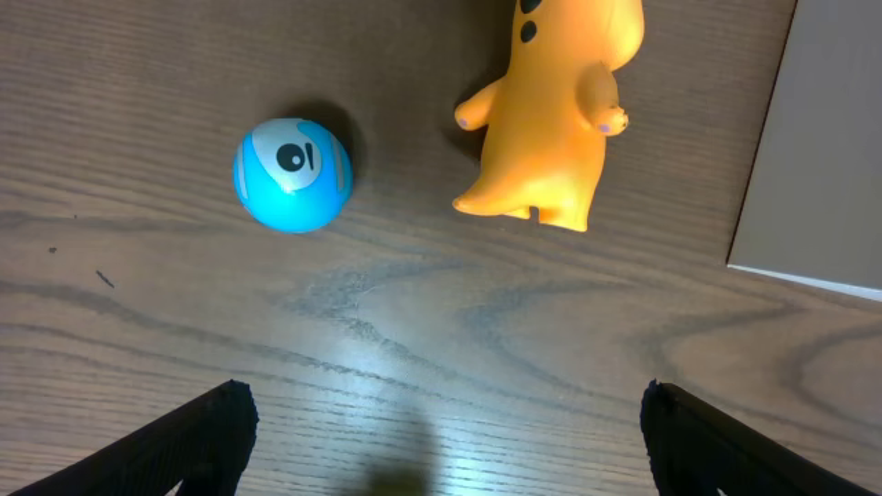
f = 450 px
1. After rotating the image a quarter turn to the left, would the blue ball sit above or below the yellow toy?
Below.
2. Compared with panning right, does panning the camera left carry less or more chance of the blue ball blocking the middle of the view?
More.
